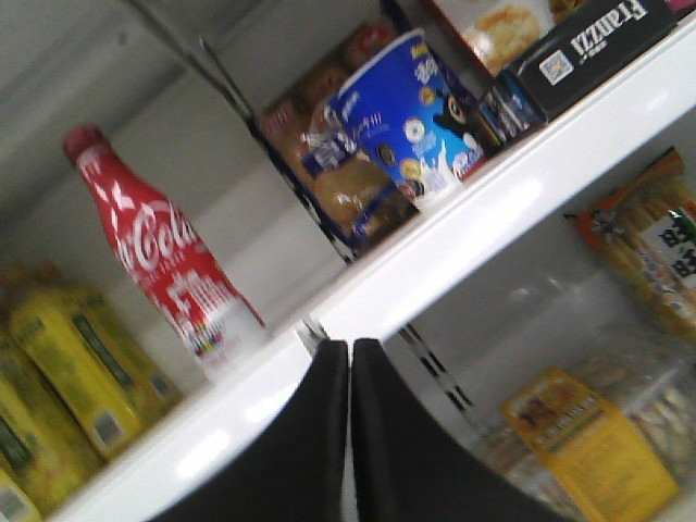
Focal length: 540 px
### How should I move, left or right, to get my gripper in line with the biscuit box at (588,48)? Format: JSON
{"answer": "right"}

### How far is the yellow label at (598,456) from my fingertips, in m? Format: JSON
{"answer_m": 0.37}

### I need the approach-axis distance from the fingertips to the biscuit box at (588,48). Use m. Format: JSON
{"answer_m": 0.19}

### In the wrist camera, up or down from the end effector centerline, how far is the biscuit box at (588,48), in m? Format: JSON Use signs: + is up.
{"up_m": 0.06}

